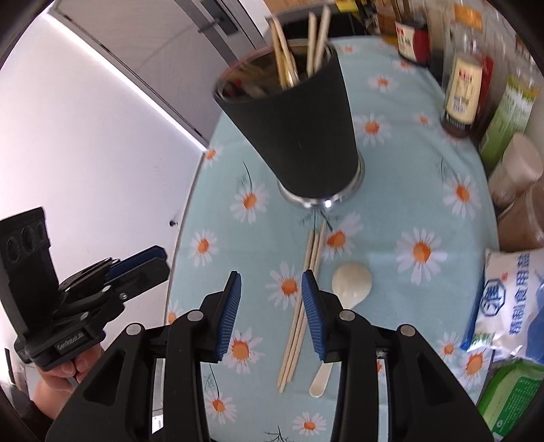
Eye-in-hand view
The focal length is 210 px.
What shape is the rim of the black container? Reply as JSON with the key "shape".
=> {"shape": "round"}
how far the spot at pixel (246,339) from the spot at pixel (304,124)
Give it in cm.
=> approx 23.9 cm
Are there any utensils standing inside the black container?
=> Yes, there are utensils standing in it.
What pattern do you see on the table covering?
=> White daisies with orange centres
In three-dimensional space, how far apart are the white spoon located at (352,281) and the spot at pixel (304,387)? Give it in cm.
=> That's roughly 13.4 cm.
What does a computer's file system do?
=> A file system organises how data is stored and found on a storage device.
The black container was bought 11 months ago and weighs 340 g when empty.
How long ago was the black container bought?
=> The black container was bought 11 months ago.
